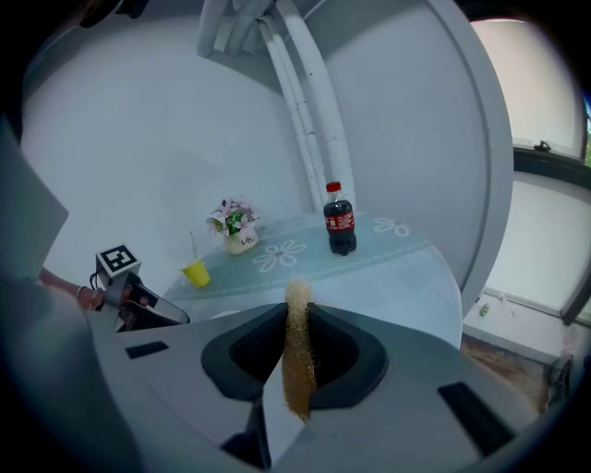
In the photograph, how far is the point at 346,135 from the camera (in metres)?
0.53

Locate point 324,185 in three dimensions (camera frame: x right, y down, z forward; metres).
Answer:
(0.135, -0.253, 0.651)

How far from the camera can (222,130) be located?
25.20 inches

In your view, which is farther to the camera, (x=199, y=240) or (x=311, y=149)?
(x=199, y=240)

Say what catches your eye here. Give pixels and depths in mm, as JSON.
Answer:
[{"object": "red-labelled bottle", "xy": [339, 218], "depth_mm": 269}]

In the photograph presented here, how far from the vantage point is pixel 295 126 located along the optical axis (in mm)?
591

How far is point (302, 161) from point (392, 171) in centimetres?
43.8

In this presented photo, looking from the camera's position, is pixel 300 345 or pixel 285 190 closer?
pixel 300 345

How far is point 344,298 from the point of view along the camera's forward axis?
0.21 meters

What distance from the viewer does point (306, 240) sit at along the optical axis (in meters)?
0.43

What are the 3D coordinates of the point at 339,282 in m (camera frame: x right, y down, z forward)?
(0.078, 0.083, 0.245)

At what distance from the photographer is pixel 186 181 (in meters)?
0.61

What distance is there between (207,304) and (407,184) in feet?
2.66

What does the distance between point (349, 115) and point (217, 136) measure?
0.71 m

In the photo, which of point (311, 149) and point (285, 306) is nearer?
point (285, 306)

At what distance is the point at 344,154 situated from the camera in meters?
0.50

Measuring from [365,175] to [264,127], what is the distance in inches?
27.76

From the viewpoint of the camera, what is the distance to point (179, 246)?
0.65m
